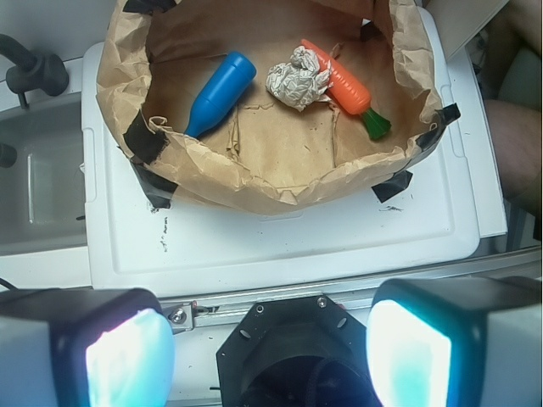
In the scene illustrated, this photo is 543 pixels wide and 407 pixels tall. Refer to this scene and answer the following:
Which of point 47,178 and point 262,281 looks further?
point 47,178

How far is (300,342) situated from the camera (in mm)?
224

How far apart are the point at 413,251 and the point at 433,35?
0.820 feet

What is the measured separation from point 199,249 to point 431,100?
0.791 feet

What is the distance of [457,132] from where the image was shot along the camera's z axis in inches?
11.58

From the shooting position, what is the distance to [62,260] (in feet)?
1.004

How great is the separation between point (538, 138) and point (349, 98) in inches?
11.42

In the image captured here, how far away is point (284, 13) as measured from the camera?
0.945 ft

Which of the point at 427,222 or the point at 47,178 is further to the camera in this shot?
the point at 47,178

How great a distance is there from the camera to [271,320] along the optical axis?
268 millimetres

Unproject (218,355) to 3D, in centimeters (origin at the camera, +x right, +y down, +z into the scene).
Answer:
(-3.8, 14.1, 26.3)

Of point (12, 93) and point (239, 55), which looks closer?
point (239, 55)

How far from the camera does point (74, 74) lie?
0.326 meters

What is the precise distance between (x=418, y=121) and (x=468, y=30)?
0.140 meters

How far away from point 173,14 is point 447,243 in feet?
1.159

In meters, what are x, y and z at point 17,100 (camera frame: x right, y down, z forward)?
(-0.306, -0.136, 0.325)

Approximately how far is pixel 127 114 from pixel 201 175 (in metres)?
0.067

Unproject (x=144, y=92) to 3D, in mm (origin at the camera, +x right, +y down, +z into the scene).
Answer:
(-84, -85, 202)

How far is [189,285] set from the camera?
0.950 ft

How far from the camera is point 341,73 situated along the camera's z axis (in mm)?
274

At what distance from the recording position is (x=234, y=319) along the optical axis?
284 mm
